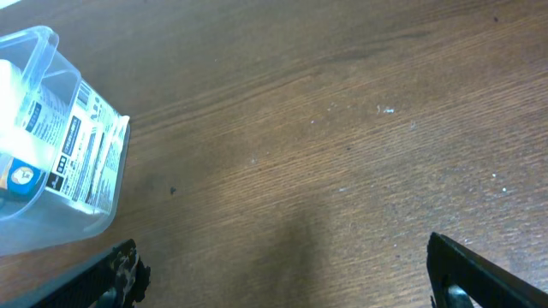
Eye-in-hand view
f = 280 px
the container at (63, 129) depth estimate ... 18 centimetres.
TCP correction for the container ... Left by 14 centimetres, then up by 1 centimetre.
